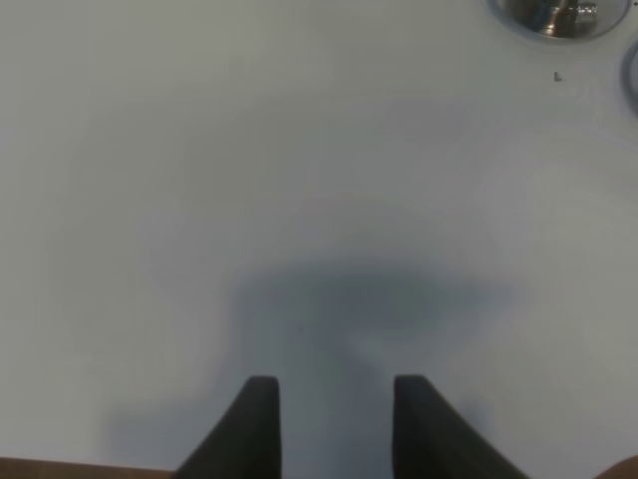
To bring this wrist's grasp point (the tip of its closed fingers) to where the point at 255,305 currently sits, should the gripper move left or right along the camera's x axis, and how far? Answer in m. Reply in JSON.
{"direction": "left", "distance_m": 0.044}

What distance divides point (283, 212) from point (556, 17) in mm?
232

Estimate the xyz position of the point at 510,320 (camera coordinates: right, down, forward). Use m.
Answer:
(0.105, 0.043, 0.341)

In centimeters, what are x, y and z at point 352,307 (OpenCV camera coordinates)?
(1.6, 3.7, 34.9)

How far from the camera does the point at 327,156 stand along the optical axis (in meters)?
0.395

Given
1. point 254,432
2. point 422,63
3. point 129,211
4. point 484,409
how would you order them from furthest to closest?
1. point 422,63
2. point 129,211
3. point 484,409
4. point 254,432

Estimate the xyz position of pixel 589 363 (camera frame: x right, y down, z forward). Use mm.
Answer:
(143, 65, 329)

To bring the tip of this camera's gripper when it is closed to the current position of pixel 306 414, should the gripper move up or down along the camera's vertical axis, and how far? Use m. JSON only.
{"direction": "down", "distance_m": 0.062}

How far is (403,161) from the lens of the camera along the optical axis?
15.35 inches

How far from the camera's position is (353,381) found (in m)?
0.331

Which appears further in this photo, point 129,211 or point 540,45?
point 540,45

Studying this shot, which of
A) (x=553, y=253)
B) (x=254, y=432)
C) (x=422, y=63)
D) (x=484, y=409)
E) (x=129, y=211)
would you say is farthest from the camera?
(x=422, y=63)

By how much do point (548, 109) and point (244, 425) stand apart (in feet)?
1.192

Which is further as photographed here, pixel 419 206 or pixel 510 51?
pixel 510 51

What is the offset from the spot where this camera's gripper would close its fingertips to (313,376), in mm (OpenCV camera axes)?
(-9, 43, 209)

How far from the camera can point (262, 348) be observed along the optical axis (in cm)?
34.2

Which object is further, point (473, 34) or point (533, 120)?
point (473, 34)

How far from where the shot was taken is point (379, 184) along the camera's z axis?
38.4 centimetres

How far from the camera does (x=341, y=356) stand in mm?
337

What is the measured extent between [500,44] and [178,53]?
0.749 feet

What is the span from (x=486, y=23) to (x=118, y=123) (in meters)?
0.268

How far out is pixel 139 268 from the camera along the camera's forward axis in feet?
1.203

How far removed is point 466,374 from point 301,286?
0.105m

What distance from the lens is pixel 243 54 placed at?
1.424 feet

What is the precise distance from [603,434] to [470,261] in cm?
11.3

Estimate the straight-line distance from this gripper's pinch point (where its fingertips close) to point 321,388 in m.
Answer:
0.212

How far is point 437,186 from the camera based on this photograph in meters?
0.381
